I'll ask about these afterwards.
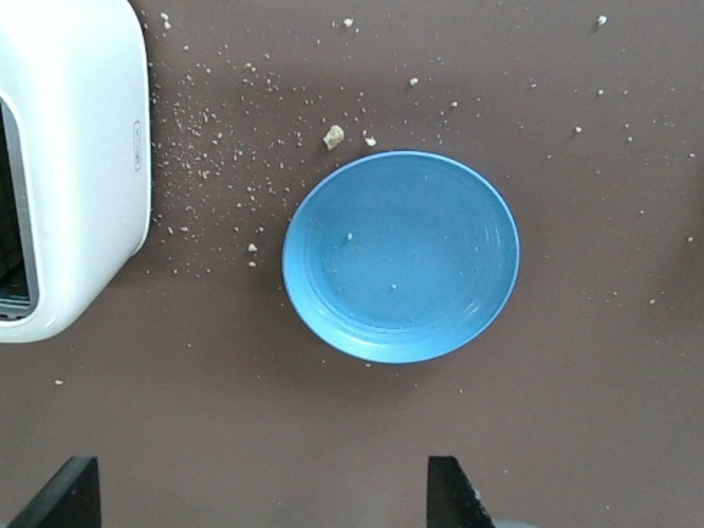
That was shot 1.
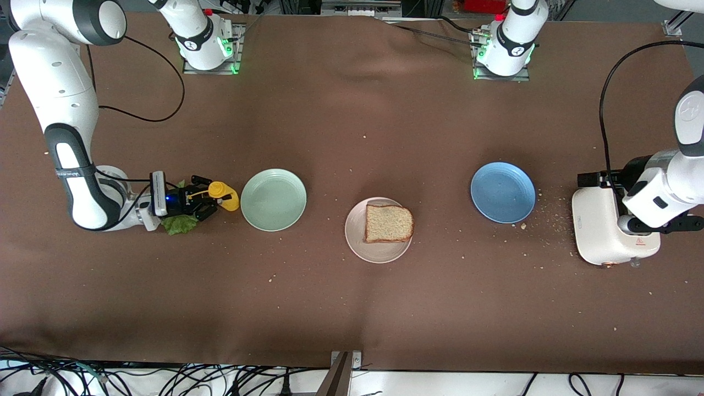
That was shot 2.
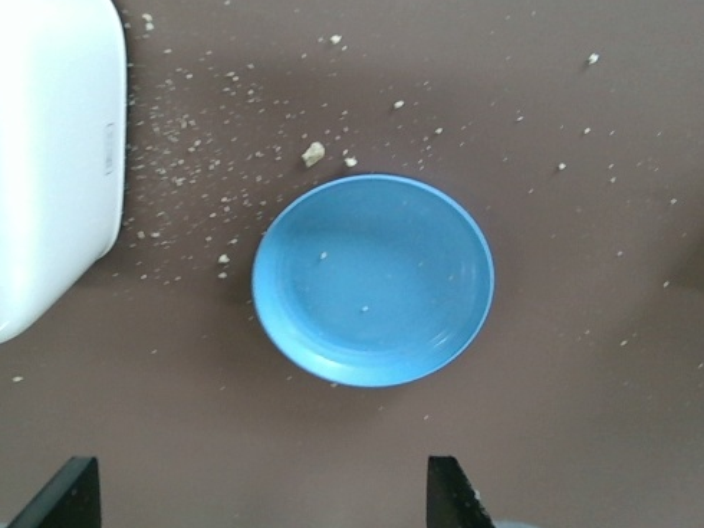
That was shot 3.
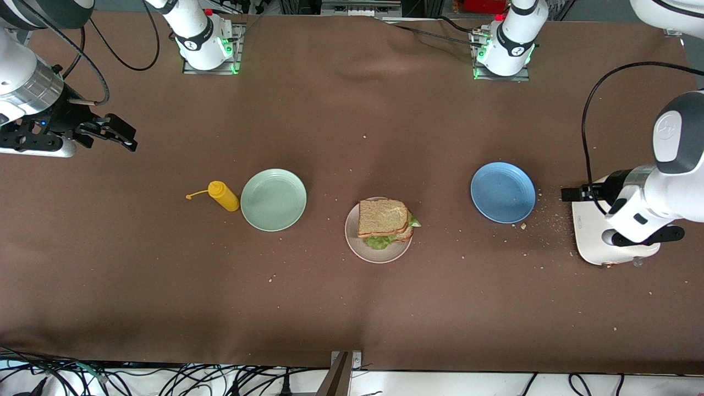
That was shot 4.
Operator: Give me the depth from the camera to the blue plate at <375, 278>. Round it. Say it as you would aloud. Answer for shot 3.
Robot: nineteen inches
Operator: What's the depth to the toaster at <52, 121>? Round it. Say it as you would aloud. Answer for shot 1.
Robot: twelve inches
